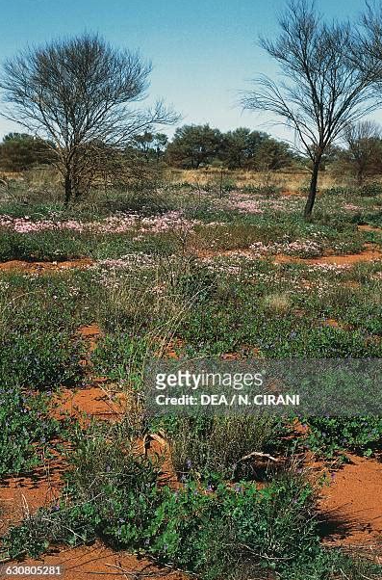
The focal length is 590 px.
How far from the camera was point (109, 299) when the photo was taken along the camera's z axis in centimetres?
780

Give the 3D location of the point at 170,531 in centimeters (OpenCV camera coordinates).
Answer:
(-11, 130, 321)

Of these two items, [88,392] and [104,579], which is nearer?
[104,579]

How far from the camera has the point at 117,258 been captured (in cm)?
1172

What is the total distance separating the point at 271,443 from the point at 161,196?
1886 cm

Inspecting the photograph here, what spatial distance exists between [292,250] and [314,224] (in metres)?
5.24

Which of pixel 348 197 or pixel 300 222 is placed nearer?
pixel 300 222

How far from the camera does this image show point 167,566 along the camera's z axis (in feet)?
10.4

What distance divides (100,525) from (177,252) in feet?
24.9

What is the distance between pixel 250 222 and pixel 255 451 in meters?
14.2

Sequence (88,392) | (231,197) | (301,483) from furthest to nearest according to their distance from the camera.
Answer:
(231,197), (88,392), (301,483)

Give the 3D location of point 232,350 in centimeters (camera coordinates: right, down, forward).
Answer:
(46, 67, 664)

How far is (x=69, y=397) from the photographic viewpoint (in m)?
5.40

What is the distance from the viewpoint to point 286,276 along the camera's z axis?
1079 cm

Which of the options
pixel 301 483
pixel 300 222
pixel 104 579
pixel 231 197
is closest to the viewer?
pixel 104 579

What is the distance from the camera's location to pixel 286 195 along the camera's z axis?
100 ft

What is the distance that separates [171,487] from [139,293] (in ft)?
14.2

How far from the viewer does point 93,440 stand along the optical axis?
3.97 meters

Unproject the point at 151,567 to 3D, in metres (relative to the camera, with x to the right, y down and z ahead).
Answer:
(-0.21, 1.49, 3.19)

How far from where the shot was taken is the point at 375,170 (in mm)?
37313

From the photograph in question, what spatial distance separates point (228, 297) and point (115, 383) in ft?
12.1

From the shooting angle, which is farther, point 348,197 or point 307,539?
point 348,197

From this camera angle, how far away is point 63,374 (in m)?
5.81
